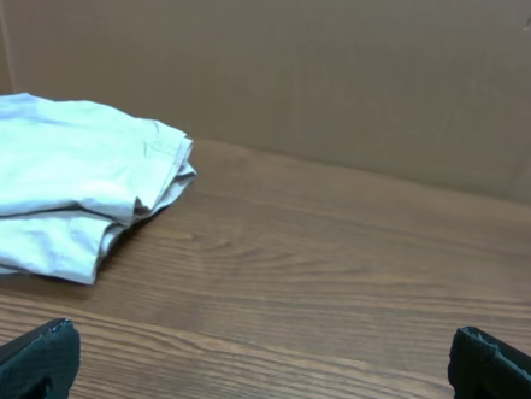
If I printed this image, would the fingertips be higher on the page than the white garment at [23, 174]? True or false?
False
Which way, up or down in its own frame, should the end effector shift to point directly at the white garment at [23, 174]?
Down
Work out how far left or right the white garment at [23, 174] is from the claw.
Left by 8.9in
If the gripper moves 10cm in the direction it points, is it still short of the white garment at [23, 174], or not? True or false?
True
